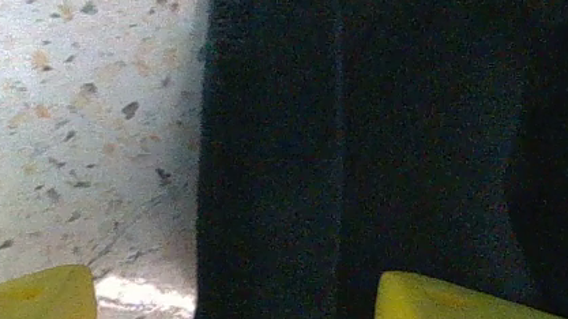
Q: What's the offset between my fingertips and the dark cloth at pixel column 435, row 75, per axis of my own frame, in mm?
A: right 41, then up 28, then forward 33
